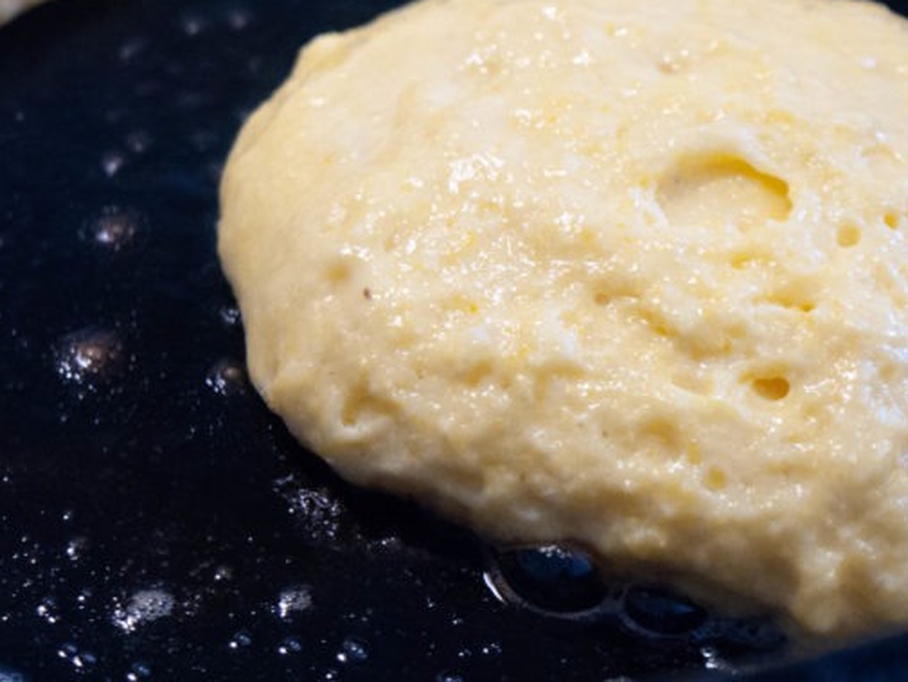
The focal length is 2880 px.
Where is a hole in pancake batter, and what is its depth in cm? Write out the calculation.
Position in the image: (721, 193)
Opposite edges: (655, 191), (788, 197)
Span in pixels = √((788 − 655)² + (197 − 191)²) = 133 px
True span ≈ 1.2 cm
Depth = focal length × true span ÷ span in pixels = 2880 × 1.2 ÷ 133 = 26.0 cm
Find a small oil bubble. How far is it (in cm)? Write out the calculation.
Position in the image: (549, 580)
Opposite edges: (491, 569), (608, 592)
Span in pixels = √((608 − 491)² + (592 − 569)²) = 119 px
True span ≈ 1.0 cm
Depth = focal length × true span ÷ span in pixels = 2880 × 1.0 ÷ 119 = 24.2 cm
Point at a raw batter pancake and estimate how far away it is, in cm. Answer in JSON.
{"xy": [714, 292], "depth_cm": 24.6}
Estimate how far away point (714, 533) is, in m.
0.239
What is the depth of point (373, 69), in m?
0.272
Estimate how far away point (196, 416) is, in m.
0.260
